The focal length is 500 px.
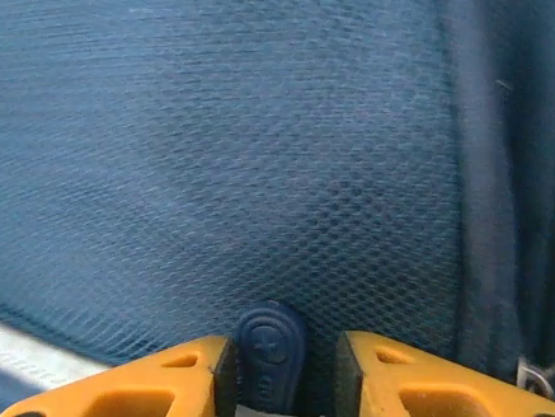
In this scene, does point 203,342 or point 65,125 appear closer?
point 203,342

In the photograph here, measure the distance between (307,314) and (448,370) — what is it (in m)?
0.03

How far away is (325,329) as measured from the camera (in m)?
0.09

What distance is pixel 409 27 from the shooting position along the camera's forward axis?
8.5cm

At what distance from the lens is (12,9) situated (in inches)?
4.70

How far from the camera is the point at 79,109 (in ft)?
0.36

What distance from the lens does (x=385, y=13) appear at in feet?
0.28

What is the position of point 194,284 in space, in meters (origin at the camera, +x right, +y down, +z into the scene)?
(-0.017, 0.015, 0.102)

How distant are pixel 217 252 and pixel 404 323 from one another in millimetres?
38

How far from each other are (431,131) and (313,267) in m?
0.03

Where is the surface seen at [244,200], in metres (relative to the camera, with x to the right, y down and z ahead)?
(-0.006, -0.002, 0.097)

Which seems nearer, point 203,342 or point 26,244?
point 203,342

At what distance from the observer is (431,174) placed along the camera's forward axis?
0.283 feet

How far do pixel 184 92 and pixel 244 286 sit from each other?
0.04 meters

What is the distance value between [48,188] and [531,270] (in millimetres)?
102

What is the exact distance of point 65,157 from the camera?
113 millimetres

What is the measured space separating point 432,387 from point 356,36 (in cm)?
6.0

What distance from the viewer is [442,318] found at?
3.42 inches

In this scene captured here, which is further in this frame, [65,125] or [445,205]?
[65,125]

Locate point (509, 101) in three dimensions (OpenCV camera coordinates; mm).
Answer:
(39, -18, 82)

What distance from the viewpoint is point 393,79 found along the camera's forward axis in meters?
0.09
